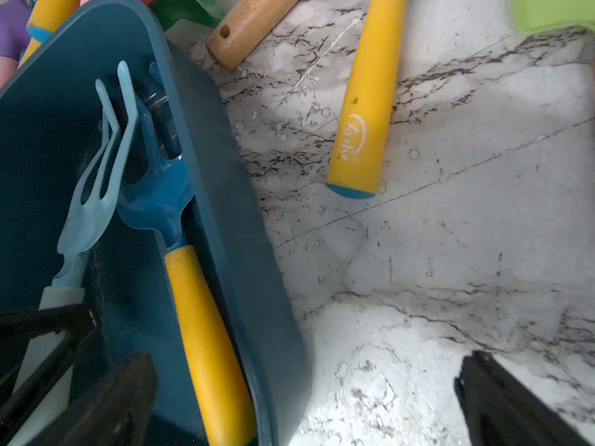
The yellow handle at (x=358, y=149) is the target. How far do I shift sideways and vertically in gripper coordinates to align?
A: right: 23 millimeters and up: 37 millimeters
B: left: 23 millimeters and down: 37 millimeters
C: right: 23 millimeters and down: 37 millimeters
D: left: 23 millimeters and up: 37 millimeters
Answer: A
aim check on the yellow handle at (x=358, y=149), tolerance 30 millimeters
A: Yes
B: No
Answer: B
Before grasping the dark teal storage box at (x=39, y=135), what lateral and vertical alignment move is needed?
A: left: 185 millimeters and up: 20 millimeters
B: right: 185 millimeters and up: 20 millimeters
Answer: A
